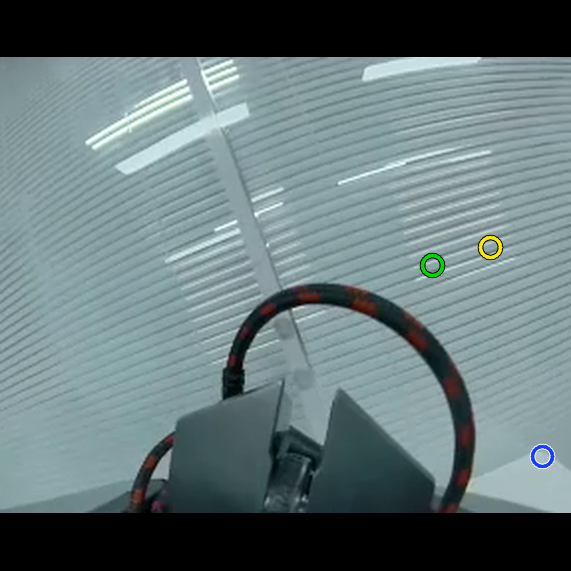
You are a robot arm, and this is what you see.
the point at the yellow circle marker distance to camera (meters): 0.560
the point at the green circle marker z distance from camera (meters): 0.563
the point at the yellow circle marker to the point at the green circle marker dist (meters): 0.140
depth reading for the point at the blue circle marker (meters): 0.484
